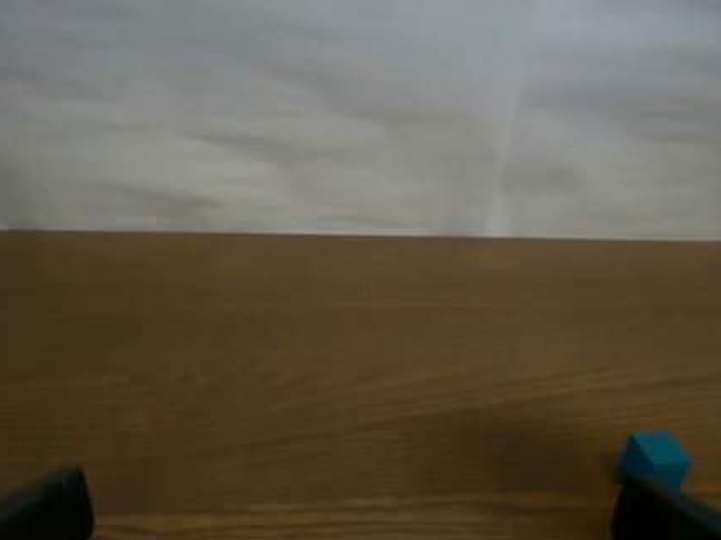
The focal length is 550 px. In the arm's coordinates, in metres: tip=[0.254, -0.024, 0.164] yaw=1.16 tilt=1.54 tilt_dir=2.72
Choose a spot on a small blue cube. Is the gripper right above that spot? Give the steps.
Small blue cube: pixel (654, 456)
Spot straight below the gripper: below the image
Gap right in the image ≈ 0.182 m
Gap up in the image ≈ 0.182 m
Image right, in the arm's axes = (cos(yaw), sin(yaw)) = (cos(1.16), sin(1.16)) = (0.399, 0.917)
Image up, in the arm's axes = (-sin(yaw), cos(yaw)) = (-0.917, 0.399)
Move = gap right × image right + gap up × image up = 0.182 × (0.399, 0.917) + 0.182 × (-0.917, 0.399) = (-0.094, 0.240) m
Goal = tip + move = (0.254, -0.024) + (-0.094, 0.240) = (0.160, 0.216) m
Length of the move = √((-0.094)² + 0.240²) = 0.258 m
Lined up (within 0.02 m)? 0.258 ≥ 0.02, so no
